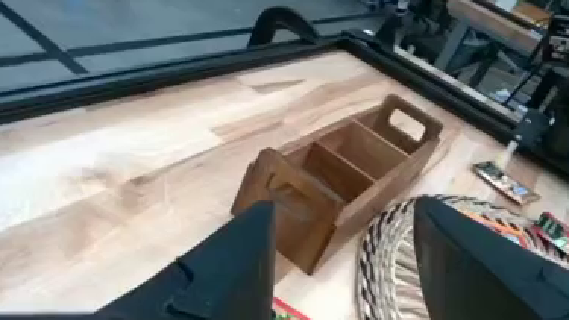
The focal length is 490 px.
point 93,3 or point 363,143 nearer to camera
Point 363,143

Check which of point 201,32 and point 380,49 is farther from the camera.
Point 201,32

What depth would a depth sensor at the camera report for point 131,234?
Roughly 0.33m

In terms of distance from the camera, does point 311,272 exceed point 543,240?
No

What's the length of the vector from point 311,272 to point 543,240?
Roughly 0.30m

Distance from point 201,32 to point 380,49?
Roughly 2.24m

